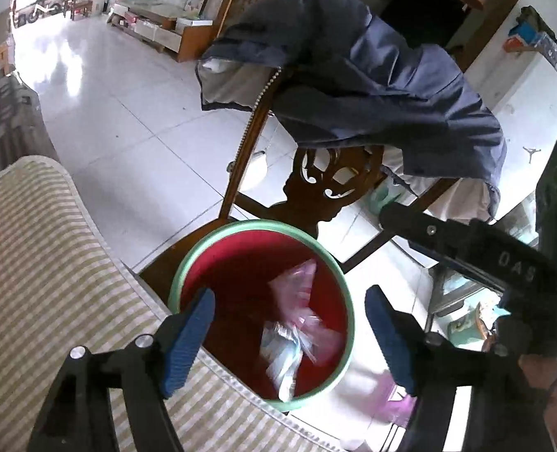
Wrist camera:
Seen from the camera, the dark blue jacket at (374, 89) lies at a depth of 31.8 cm.
Of the carved wooden chair at (325, 195) and the spot at pixel (445, 102), nearest the camera position is the spot at pixel (445, 102).
The Euclidean distance from the carved wooden chair at (325, 195) to the dark blue jacket at (374, 89) measures 25.2 cm.
The real-world distance between the spot at pixel (203, 328) and the spot at pixel (117, 158) is approximately 132.9 cm.
From where the picture was taken, the spot at pixel (383, 224) is about 14.4 cm away.
The 3D distance between the spot at pixel (488, 152) and the spot at pixel (383, 224) comes to 32.5 cm.
Measured from the camera, the spot at pixel (203, 328) is 10.2 cm away.
Seen from the camera, of the spot at pixel (274, 20) and the spot at pixel (458, 240) the further one is the spot at pixel (274, 20).
